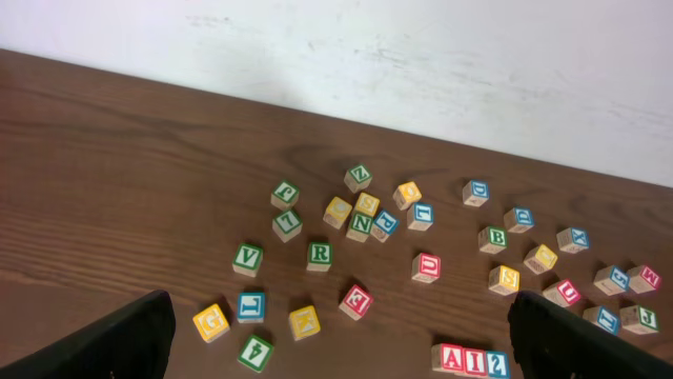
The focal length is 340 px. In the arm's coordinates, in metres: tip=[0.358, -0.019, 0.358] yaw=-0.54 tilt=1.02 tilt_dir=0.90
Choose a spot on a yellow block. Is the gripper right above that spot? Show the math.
Yellow block: at (368, 201)
Spot straight below the gripper: (272, 378)
Gap right in the image ≈ 0.115 m
Gap up in the image ≈ 0.231 m
Image right, in the arm's axes = (cos(yaw), sin(yaw)) = (cos(-0.54), sin(-0.54)) = (0.858, -0.514)
Image up, in the arm's axes = (-sin(yaw), cos(yaw)) = (0.514, 0.858)
Move = gap right · image right + gap up · image up = 0.115 · (0.858, -0.514) + 0.231 · (0.514, 0.858) = (0.217, 0.139) m
Target = tip + move = (0.358, -0.019) + (0.217, 0.139) = (0.575, 0.120) m
Distance to move = √(0.217² + 0.139²) = 0.258 m
Lined up (within 0.02 m)? 0.258 ≥ 0.02, so no
